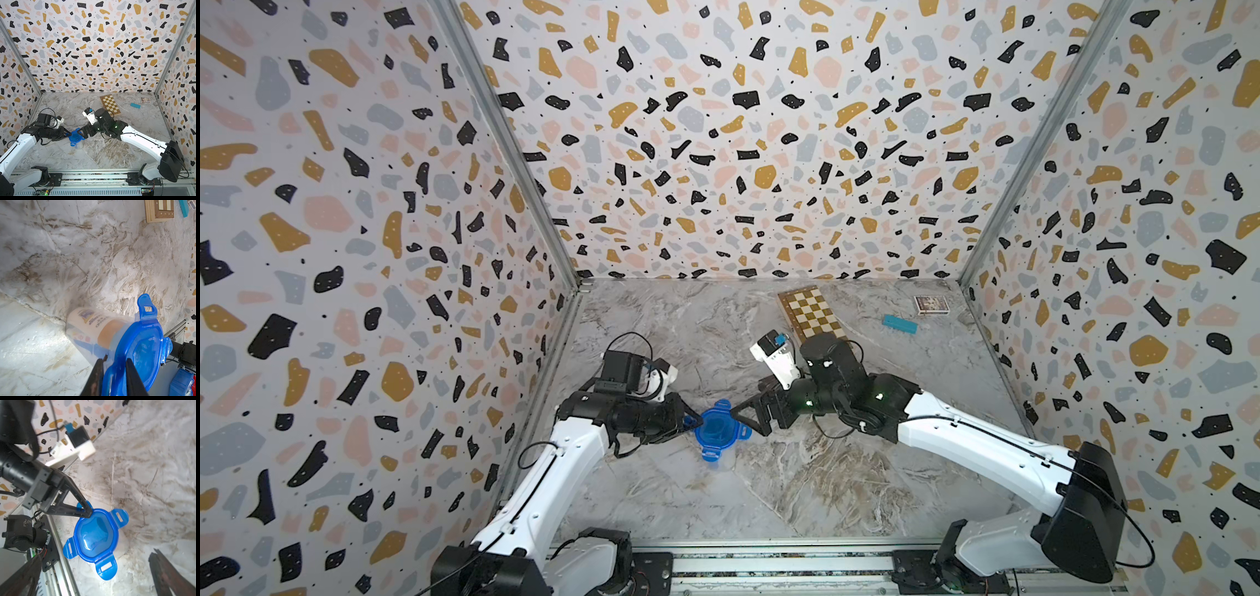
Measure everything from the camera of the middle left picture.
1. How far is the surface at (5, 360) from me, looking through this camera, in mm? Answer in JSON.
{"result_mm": 171}
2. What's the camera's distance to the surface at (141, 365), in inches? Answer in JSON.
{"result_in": 4.6}
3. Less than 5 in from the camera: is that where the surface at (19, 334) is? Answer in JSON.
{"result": false}
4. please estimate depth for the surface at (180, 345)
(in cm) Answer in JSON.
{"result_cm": 42.4}
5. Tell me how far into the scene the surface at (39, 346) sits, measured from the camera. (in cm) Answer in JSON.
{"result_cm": 19.1}
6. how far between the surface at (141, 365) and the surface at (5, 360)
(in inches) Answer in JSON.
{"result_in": 7.2}
